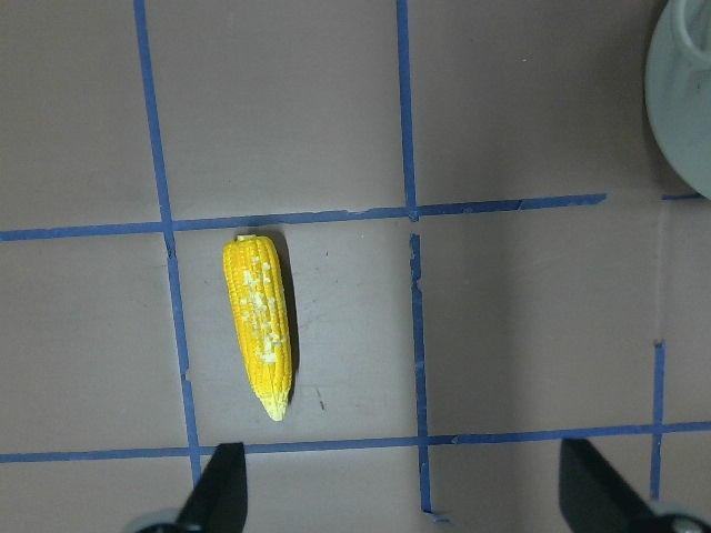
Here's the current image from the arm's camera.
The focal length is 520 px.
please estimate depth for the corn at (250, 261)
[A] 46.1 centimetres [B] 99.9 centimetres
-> A
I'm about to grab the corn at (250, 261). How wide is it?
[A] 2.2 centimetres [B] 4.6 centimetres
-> B
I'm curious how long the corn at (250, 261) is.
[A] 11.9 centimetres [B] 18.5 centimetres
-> B
